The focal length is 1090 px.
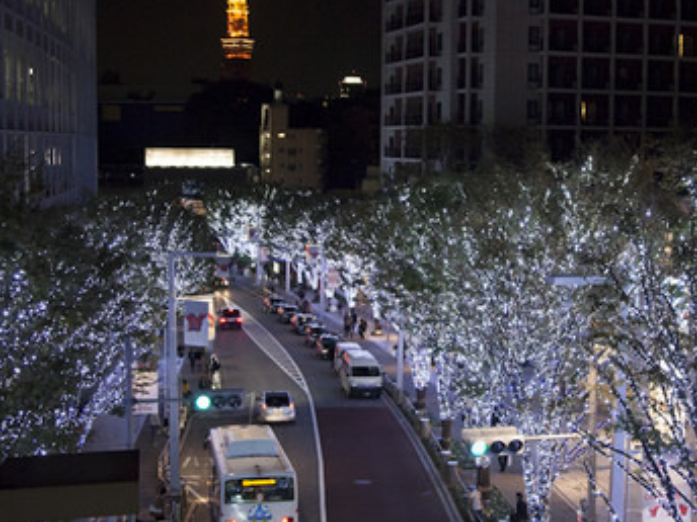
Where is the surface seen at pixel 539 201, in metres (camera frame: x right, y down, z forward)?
(4.71, -1.47, 26.61)

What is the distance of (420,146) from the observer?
2911 inches

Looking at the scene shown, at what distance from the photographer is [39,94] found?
42.2m

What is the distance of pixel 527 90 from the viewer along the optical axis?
70.8 m

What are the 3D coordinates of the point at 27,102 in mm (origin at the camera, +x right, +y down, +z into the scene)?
(-11252, -5625, 39872)

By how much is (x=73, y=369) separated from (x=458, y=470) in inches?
569

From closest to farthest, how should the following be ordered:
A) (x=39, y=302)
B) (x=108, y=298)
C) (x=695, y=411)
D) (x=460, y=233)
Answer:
1. (x=695, y=411)
2. (x=39, y=302)
3. (x=108, y=298)
4. (x=460, y=233)

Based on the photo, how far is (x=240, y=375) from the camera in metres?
46.1

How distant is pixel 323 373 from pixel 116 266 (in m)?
22.3

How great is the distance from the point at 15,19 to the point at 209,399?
60.4ft

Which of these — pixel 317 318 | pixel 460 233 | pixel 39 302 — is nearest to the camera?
pixel 39 302

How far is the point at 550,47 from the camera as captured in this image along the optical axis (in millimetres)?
70861

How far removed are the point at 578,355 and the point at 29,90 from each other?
24.4 metres

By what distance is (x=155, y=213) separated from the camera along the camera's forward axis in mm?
55210

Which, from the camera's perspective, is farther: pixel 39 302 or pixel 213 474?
pixel 213 474

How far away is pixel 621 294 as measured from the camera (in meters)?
15.8

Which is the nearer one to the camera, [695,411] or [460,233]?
[695,411]

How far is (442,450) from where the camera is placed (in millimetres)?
33032

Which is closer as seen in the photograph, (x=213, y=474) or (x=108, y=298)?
(x=108, y=298)

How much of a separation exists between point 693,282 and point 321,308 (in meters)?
52.7

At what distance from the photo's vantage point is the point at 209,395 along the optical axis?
2541 cm

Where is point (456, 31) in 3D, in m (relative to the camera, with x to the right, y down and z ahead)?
(7.36, -15.64, 73.72)

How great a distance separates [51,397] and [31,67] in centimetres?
2603
